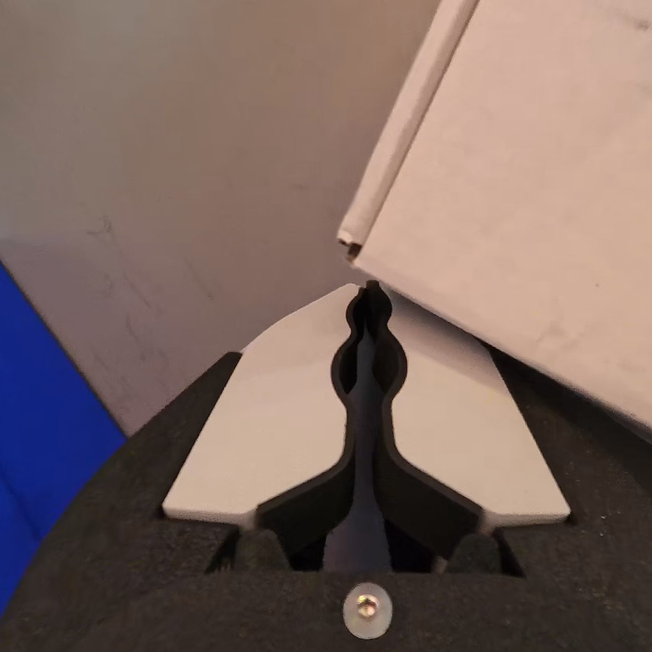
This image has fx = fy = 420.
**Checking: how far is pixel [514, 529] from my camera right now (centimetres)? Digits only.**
6.0

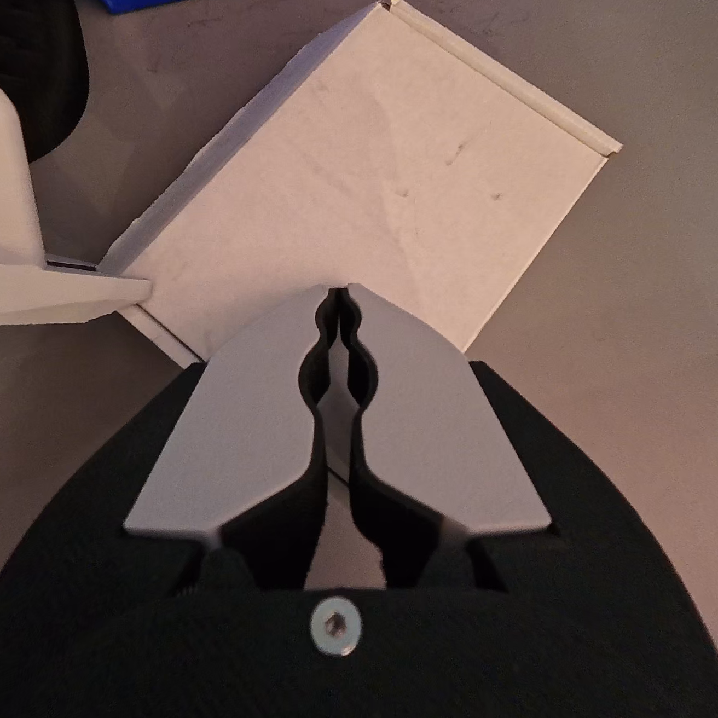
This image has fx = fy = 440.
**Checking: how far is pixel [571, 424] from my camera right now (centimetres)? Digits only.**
19.8

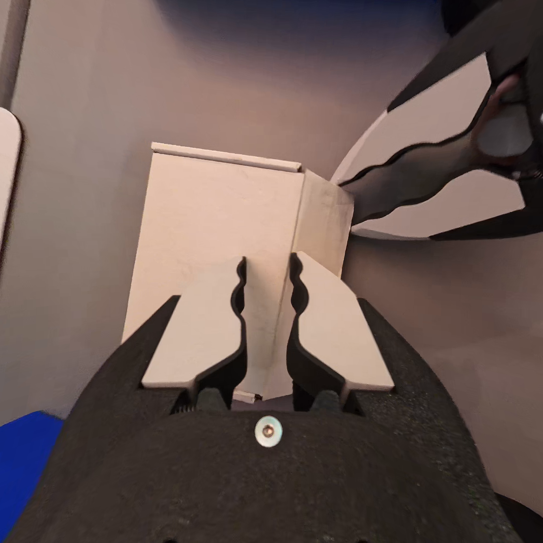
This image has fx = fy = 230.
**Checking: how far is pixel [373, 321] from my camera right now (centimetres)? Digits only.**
8.3

